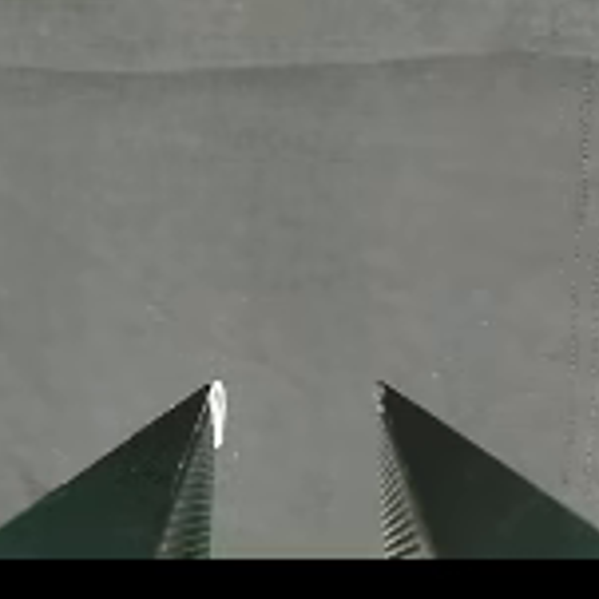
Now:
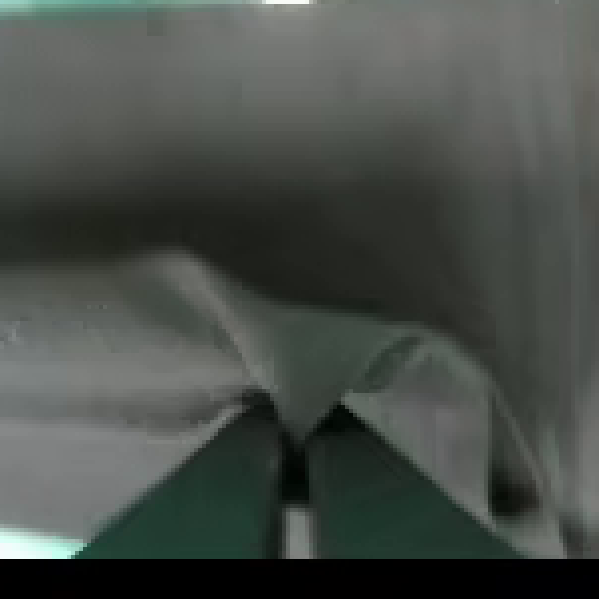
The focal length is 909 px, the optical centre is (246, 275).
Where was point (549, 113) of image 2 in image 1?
out of view
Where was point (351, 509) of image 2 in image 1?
on the gripper
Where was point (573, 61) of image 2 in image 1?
out of view
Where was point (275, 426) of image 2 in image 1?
on the gripper
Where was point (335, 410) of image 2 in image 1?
on the gripper
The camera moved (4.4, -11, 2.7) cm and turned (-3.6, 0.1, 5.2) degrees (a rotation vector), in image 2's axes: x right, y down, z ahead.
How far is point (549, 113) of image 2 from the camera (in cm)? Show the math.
Match in image 1: out of view, so can't triangulate
Depth ≈ 22.4 cm
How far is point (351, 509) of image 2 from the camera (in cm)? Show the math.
Match in image 1: it moves with the camera, so can't triangulate
Depth ≈ 11.5 cm
